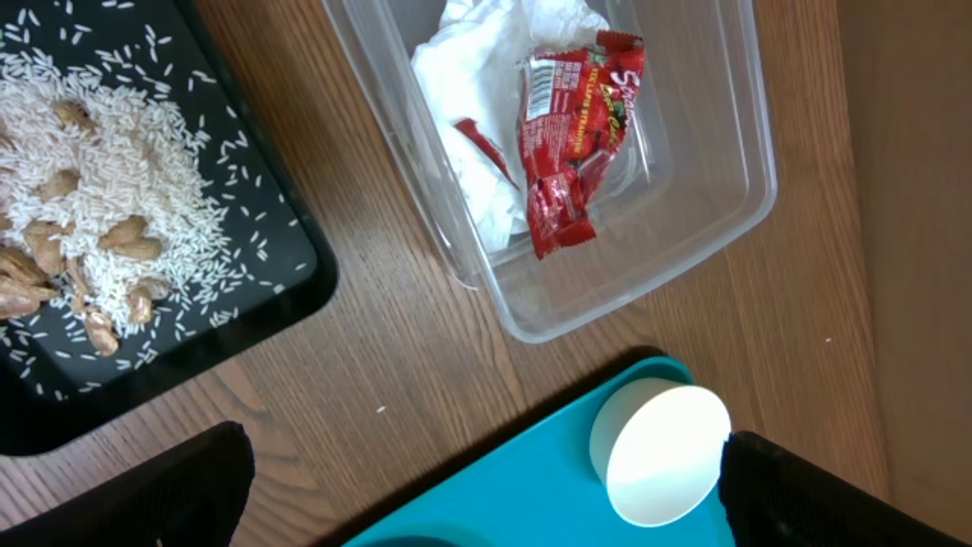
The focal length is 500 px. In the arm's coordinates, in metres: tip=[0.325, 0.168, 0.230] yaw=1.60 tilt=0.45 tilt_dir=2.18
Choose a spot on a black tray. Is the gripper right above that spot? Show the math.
Black tray: pixel (289, 281)
Where the gripper would land: (347, 252)
Offset right in the image ≈ -0.034 m
Offset up in the image ≈ -0.015 m
Image right, in the arm's axes = (cos(yaw), sin(yaw)) = (cos(1.60), sin(1.60)) = (-0.029, 1.000)
Image up, in the arm's axes = (-sin(yaw), cos(yaw)) = (-1.000, -0.029)
Move = offset right · image right + offset up · image up = -0.034 · (-0.029, 1.000) + (-0.015) · (-1.000, -0.029) = (0.016, -0.034) m
New position = tip + move = (0.325, 0.168) + (0.016, -0.034) = (0.341, 0.134) m
Length of the move = √(0.016² + (-0.034)²) = 0.038 m
Lined up (within 0.02 m)? 0.038 ≥ 0.02, so no
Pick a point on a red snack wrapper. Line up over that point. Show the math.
Red snack wrapper: pixel (570, 137)
Where the gripper would land: (347, 252)
Offset right in the image ≈ 0.121 m
Offset up in the image ≈ 0.070 m
Image right, in the arm's axes = (cos(yaw), sin(yaw)) = (cos(1.60), sin(1.60)) = (-0.029, 1.000)
Image up, in the arm's axes = (-sin(yaw), cos(yaw)) = (-1.000, -0.029)
Move = offset right · image right + offset up · image up = 0.121 · (-0.029, 1.000) + 0.070 · (-1.000, -0.029) = (-0.074, 0.119) m
New position = tip + move = (0.325, 0.168) + (-0.074, 0.119) = (0.251, 0.287) m
Length of the move = √((-0.074)² + 0.119²) = 0.140 m
Lined up before the move (within 0.02 m)? 0.140 ≥ 0.02, so no
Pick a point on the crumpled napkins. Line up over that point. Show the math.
Crumpled napkins: pixel (486, 76)
Where the gripper would land: (347, 252)
Offset right in the image ≈ 0.079 m
Offset up in the image ≈ 0.104 m
Image right, in the arm's axes = (cos(yaw), sin(yaw)) = (cos(1.60), sin(1.60)) = (-0.029, 1.000)
Image up, in the arm's axes = (-sin(yaw), cos(yaw)) = (-1.000, -0.029)
Move = offset right · image right + offset up · image up = 0.079 · (-0.029, 1.000) + 0.104 · (-1.000, -0.029) = (-0.106, 0.076) m
New position = tip + move = (0.325, 0.168) + (-0.106, 0.076) = (0.219, 0.244) m
Length of the move = √((-0.106)² + 0.076²) = 0.130 m
Lined up before the move (within 0.02 m)? 0.130 ≥ 0.02, so no
